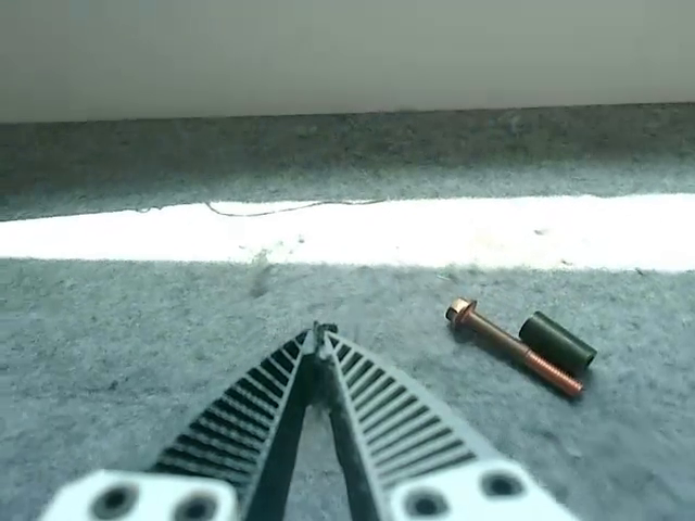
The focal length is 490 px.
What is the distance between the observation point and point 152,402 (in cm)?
25.0

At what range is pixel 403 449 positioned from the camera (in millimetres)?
86

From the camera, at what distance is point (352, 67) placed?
0.434m

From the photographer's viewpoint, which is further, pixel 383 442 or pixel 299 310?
pixel 299 310

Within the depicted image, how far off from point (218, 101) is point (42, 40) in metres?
0.156

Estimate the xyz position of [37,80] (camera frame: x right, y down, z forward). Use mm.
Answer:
(-287, -166, 453)

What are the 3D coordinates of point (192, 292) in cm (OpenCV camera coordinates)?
(-9.6, 2.0, 30.3)

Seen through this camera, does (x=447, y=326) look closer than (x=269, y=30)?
Yes

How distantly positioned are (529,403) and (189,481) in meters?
0.203

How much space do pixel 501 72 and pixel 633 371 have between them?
0.288m

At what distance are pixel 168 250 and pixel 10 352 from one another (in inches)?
4.20

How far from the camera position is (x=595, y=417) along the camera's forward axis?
9.16 inches

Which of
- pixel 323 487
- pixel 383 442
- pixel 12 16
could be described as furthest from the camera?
pixel 12 16

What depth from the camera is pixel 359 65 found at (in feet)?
1.421

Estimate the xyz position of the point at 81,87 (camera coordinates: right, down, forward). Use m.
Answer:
(-0.246, -0.160, 0.455)

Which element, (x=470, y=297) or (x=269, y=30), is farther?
(x=269, y=30)

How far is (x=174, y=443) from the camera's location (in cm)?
8.5

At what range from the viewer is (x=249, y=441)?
89 millimetres

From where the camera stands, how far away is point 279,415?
9.7 centimetres

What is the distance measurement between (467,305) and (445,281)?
1.49 inches

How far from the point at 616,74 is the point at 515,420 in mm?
346

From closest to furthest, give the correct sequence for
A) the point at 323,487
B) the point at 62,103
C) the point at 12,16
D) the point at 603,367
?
the point at 323,487
the point at 603,367
the point at 12,16
the point at 62,103

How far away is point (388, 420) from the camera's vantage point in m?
0.094
